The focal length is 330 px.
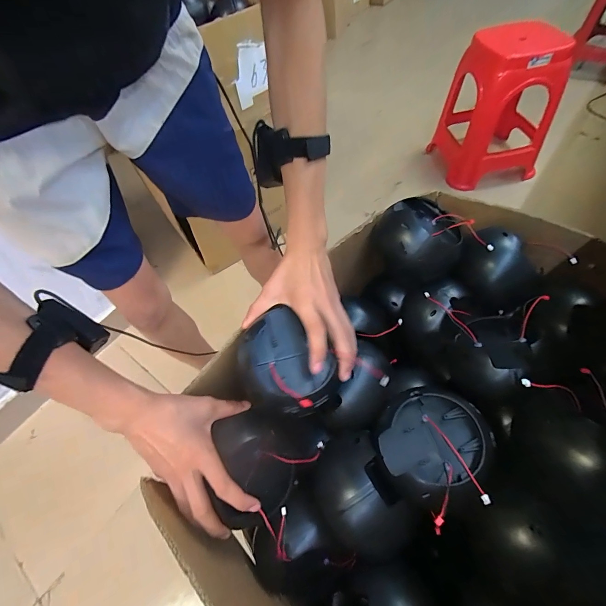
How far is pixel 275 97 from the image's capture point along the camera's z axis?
1.173 feet

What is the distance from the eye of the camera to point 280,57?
1.095ft

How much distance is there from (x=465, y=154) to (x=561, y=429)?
130.3 centimetres

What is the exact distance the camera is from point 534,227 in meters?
0.49

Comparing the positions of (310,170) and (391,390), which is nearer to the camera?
(310,170)

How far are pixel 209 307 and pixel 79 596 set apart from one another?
33.78 inches

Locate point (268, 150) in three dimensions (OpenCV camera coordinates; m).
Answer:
(-0.043, -0.193, 0.414)

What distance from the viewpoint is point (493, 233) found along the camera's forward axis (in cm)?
52.7

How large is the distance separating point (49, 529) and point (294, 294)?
971mm

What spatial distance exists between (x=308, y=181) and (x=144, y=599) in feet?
3.18

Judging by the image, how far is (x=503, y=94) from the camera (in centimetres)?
115.5

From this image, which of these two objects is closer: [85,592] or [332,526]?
[332,526]

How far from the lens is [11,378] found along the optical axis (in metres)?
0.28

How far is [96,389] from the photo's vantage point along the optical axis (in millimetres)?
307

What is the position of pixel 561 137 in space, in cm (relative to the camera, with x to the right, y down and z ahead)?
(127.9, -82.1, 162.5)

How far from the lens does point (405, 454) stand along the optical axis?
0.37 m

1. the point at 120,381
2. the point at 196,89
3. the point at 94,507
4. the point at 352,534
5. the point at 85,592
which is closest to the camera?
the point at 120,381

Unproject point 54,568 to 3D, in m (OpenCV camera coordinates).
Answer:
(-0.598, 0.638, 0.787)

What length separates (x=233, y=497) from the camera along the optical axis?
32.7 cm

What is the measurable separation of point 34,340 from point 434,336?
498mm

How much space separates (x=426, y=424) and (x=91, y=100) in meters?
0.55

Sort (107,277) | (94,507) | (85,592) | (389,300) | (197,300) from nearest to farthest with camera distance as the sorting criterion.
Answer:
1. (107,277)
2. (389,300)
3. (85,592)
4. (94,507)
5. (197,300)
